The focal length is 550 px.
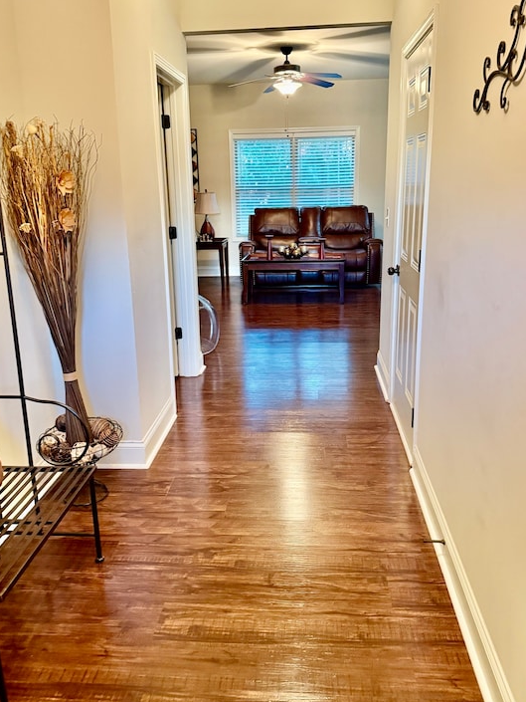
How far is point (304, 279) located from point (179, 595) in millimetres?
5856

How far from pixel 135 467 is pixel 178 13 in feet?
9.30

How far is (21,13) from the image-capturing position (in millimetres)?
2429

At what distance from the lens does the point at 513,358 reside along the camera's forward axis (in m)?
1.43

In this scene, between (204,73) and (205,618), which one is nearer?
(205,618)

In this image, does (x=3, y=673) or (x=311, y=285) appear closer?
(x=3, y=673)

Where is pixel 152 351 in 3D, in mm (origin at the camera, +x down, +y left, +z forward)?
(-2, 633, 3148)

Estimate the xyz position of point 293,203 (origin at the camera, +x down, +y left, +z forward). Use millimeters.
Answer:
(-2313, -482, 8538)

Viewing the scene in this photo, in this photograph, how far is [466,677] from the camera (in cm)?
171

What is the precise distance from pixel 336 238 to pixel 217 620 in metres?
6.47

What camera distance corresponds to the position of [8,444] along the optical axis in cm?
251

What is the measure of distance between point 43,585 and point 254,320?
426 cm

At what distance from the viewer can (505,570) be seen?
1500 mm

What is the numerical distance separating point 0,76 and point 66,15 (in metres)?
0.41

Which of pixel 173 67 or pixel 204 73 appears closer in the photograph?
pixel 173 67

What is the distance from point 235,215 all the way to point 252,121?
56.0 inches

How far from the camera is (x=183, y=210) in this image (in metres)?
3.95

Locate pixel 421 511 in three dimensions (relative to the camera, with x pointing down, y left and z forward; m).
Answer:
(0.73, -0.72, 2.56)

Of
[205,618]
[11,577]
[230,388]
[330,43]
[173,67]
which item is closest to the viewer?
[11,577]

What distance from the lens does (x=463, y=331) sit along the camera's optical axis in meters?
1.91

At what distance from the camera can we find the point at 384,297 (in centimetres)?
413

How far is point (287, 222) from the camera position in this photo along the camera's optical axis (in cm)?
801

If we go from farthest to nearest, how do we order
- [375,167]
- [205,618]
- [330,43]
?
[375,167] > [330,43] > [205,618]
